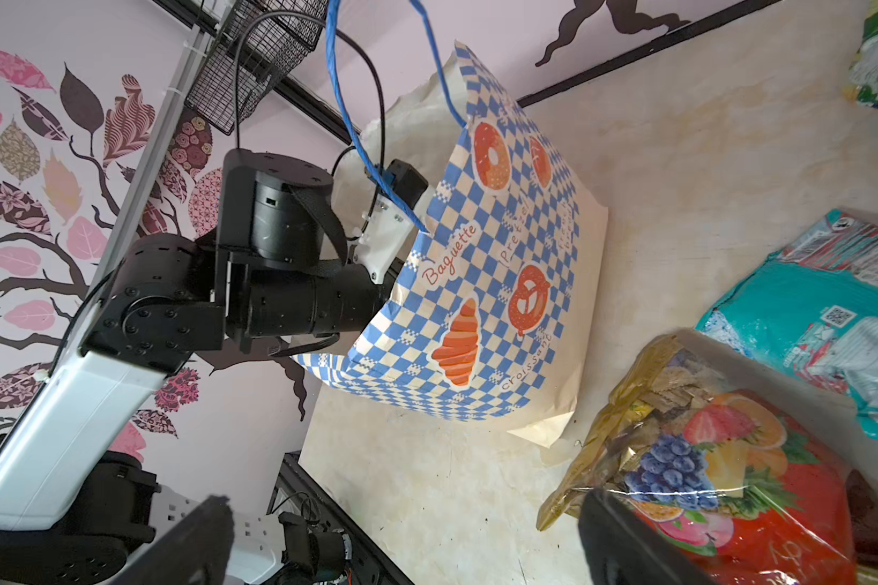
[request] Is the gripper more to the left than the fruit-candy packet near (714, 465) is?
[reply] Yes
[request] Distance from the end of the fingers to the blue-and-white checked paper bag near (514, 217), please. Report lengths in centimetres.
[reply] 23.6 cm
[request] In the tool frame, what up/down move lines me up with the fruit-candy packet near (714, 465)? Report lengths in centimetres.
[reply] 11.0 cm down
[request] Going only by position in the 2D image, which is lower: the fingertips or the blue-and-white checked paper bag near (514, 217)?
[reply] The fingertips
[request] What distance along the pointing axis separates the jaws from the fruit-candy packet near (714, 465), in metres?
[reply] 0.114 m
